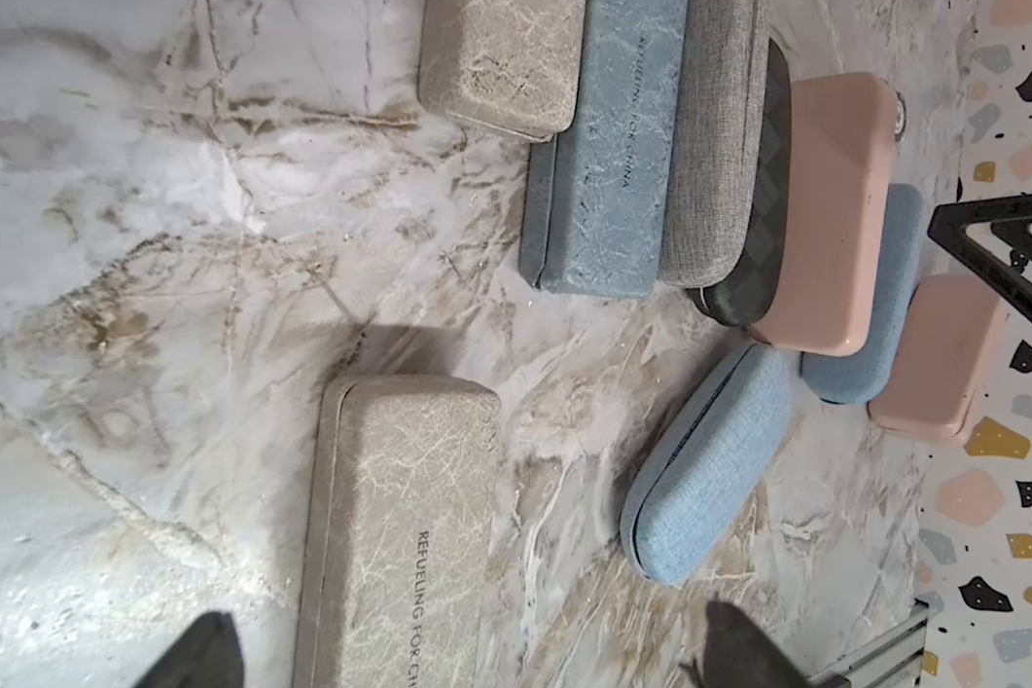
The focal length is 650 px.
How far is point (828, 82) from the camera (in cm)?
40.7
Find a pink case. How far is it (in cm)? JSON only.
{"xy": [843, 109], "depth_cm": 39.9}
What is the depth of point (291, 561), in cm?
25.1
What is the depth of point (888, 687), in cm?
65.1
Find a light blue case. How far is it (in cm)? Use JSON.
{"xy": [720, 442], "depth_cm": 36.5}
